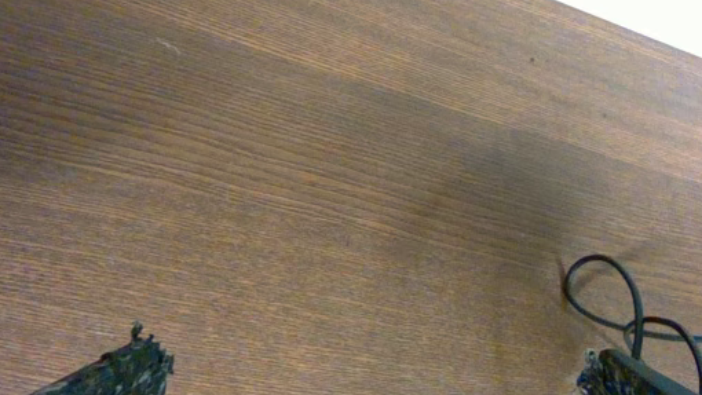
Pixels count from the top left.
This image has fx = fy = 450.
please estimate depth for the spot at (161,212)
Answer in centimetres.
25.0 cm

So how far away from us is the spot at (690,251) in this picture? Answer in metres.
0.327 m

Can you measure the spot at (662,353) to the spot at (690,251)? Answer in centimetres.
9.1 cm

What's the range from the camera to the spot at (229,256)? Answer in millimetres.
250 mm

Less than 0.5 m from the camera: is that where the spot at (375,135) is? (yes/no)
yes

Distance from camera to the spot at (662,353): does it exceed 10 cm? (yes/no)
yes

